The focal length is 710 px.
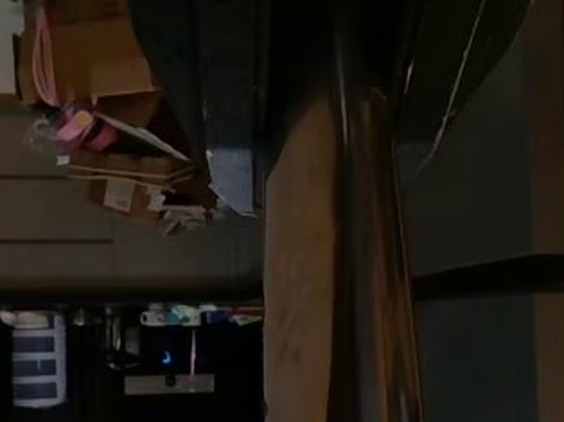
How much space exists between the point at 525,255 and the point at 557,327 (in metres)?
0.086

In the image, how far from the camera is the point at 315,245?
2.72 inches

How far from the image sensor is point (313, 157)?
7.3 cm

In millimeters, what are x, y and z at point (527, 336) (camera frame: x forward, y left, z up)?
(785, -270, -139)

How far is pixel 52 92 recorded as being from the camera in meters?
1.543

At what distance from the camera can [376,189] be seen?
0.070m

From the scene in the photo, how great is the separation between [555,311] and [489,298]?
93 mm

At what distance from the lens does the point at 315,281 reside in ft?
0.225

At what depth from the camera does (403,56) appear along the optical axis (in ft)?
0.247

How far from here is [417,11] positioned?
7.2 centimetres

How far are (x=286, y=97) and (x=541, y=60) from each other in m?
0.805

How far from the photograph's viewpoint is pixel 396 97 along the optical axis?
7.7cm

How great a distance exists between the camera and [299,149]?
7.4 cm

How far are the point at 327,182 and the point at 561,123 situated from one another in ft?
2.650

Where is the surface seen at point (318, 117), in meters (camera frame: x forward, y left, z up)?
(0.073, -0.004, 0.009)

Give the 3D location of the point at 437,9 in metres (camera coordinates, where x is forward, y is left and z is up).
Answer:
(0.071, -0.015, 0.019)

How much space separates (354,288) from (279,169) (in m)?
0.016
